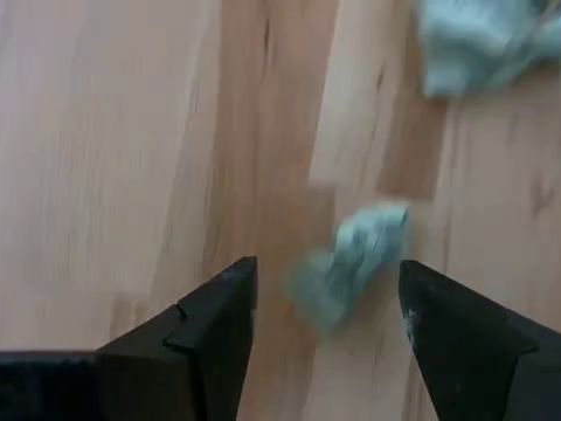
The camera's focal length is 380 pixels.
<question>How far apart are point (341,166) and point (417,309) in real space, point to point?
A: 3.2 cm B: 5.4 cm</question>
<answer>B</answer>
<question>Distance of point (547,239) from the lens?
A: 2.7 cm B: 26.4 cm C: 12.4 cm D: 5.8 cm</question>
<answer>C</answer>
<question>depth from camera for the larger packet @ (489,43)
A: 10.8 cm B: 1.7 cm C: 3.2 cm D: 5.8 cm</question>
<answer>A</answer>
